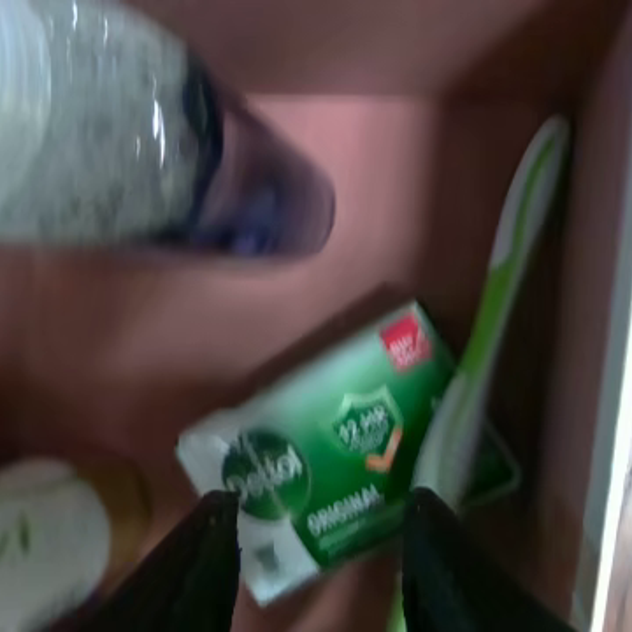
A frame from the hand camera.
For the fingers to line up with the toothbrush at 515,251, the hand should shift 6.0 centimetres right.
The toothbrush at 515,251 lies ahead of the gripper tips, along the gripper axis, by 8.3 centimetres.
